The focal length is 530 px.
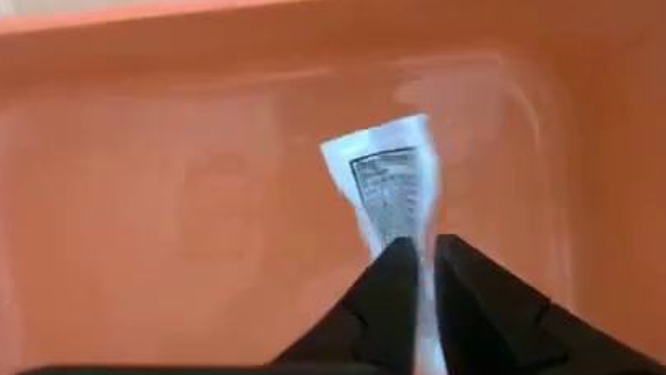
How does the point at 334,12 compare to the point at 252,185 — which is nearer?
the point at 334,12

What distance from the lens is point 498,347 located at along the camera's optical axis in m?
0.066

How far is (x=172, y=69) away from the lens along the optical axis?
0.485 ft

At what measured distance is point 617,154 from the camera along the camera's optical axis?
0.137m

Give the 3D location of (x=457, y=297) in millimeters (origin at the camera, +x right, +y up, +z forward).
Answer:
(20, -17, 82)

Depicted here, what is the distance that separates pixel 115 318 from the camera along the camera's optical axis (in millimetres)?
165

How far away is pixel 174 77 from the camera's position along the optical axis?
15.2 cm

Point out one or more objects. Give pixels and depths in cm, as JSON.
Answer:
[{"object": "orange bin", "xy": [663, 82], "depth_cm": 11.2}, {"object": "packet", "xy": [393, 197], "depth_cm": 15.9}]

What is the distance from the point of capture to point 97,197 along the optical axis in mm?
160

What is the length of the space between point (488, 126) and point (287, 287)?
7.8 centimetres

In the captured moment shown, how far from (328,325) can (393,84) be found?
101mm

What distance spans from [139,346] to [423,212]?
0.311 feet

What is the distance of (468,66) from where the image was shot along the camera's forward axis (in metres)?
0.153

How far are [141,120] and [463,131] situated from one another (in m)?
0.095

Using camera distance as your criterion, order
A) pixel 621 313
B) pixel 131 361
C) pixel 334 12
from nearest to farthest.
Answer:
pixel 334 12
pixel 621 313
pixel 131 361

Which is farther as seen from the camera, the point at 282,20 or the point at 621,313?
the point at 621,313

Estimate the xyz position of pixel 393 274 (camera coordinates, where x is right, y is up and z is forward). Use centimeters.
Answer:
(1.0, -1.4, 8.4)

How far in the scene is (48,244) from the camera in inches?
6.37
